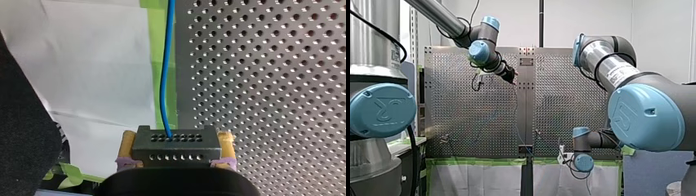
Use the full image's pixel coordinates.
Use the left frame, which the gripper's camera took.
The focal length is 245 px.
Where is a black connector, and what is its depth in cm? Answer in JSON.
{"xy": [175, 149], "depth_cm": 11.3}
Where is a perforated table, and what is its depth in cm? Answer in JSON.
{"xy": [264, 82], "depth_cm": 36.1}
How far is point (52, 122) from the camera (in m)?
0.614
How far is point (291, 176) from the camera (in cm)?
45.3
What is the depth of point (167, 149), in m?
0.113
